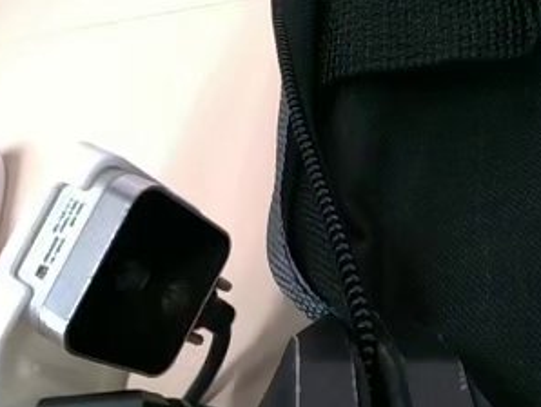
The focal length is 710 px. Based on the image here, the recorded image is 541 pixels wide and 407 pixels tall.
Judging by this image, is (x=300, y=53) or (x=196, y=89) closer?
(x=300, y=53)

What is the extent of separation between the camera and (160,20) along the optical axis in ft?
1.204

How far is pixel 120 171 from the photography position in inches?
6.32

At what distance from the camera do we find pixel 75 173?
161 millimetres

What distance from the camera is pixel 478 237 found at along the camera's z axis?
4.39 inches

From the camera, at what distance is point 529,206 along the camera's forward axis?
10.8 cm

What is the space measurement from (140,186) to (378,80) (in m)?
0.055

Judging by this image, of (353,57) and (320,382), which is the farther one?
(353,57)

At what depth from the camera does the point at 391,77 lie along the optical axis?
135mm

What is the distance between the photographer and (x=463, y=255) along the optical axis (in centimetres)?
11.2

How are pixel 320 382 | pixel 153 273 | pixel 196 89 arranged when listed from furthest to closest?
pixel 196 89 → pixel 153 273 → pixel 320 382

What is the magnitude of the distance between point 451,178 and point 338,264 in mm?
34

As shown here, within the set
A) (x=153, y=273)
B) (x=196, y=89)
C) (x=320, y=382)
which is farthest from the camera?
(x=196, y=89)

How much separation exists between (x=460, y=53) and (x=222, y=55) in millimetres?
199

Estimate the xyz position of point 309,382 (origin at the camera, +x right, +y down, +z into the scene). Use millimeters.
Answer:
(4, 19, 73)

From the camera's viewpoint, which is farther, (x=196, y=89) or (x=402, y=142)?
(x=196, y=89)

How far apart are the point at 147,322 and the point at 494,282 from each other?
8.7 centimetres

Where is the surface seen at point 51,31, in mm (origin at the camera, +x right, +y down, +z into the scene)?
(-131, -102, 443)

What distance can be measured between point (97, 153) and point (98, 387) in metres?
0.054

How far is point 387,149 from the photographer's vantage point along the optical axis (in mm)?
134

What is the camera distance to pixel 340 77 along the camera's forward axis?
139 mm

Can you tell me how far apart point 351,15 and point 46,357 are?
0.097m

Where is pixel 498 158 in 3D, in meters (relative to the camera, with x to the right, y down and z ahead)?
(0.037, -0.007, 0.117)
